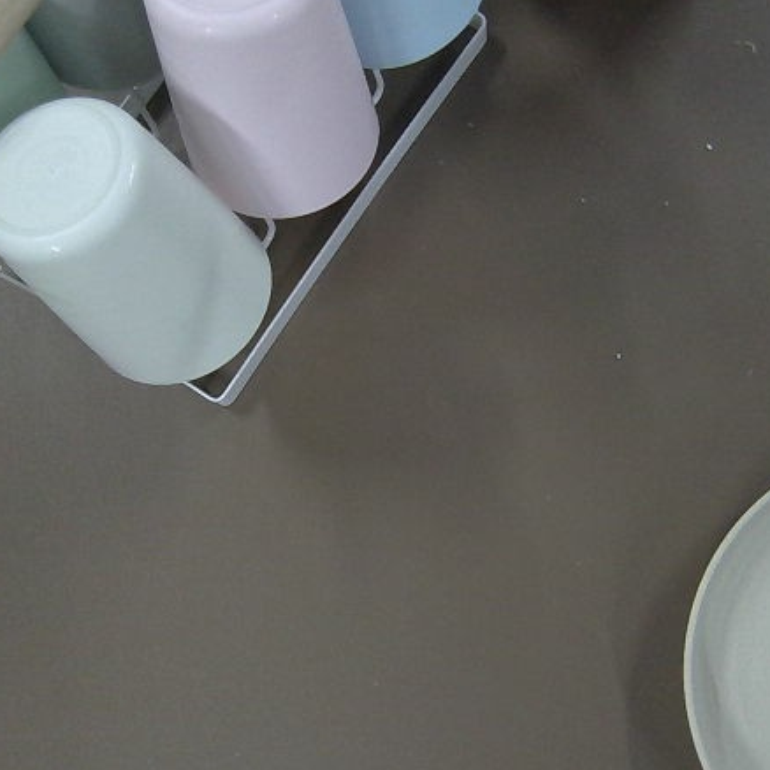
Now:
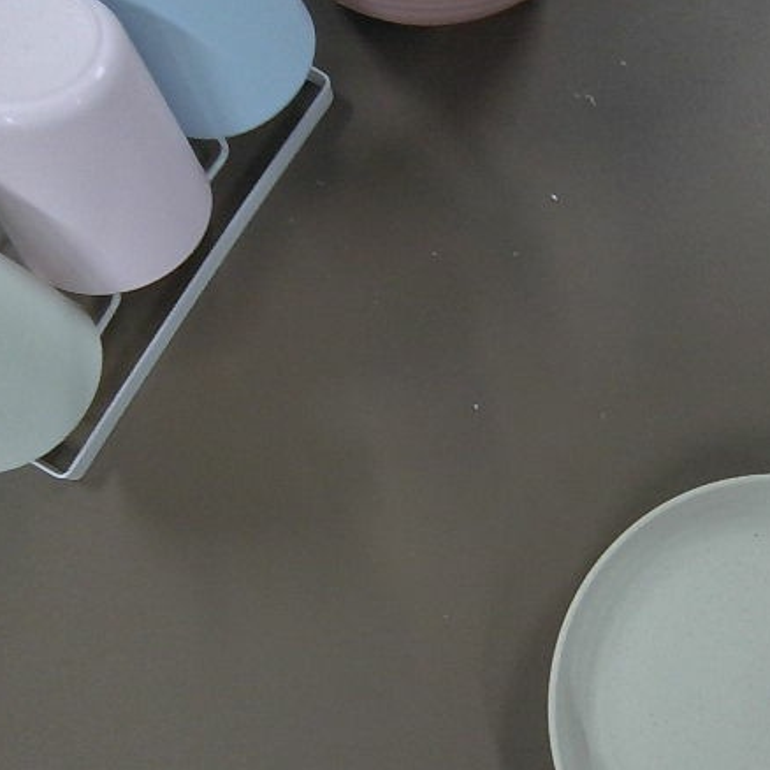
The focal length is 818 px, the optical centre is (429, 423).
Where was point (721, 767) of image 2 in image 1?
out of view
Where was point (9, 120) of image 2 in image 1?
[214, 33]
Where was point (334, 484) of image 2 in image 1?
[472, 425]
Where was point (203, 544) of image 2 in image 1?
[341, 476]
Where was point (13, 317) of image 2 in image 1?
[199, 231]
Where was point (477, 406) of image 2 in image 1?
[620, 356]
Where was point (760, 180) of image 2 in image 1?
out of view
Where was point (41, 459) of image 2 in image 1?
[194, 382]
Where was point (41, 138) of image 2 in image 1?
[241, 52]
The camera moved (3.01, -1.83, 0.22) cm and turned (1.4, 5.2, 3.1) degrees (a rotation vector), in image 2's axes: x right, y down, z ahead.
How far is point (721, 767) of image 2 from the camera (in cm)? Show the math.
Match in image 1: out of view, so can't triangulate
Depth ≈ 36.2 cm
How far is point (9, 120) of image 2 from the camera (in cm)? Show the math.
Match in image 1: (214, 33)
Lens distortion: small
Corrected for the turn = (214, 33) rotated by (-1.4, -5.2, -3.1) degrees = (115, 61)
Disparity in x = 115 - 9 = 106 px
Pixels from centre = 115 - 429 = -314 px
Depth = (focal length × move right - pixels from centre × move ahead) / disparity = (818 × 3.01 - (-314) × 0.22) / 106 = (2462.18 - (-69.08)) / 106 = 2531.26 / 106 = 23.9 cm
